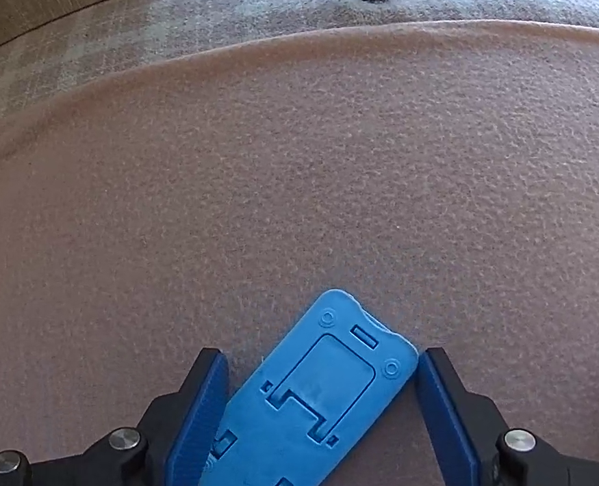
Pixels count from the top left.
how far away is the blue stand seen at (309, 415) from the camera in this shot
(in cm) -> Around 11.0 centimetres
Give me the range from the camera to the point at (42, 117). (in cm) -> Around 16.5 centimetres
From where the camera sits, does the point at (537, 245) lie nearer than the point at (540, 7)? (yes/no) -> Yes
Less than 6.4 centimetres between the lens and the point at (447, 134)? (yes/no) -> No
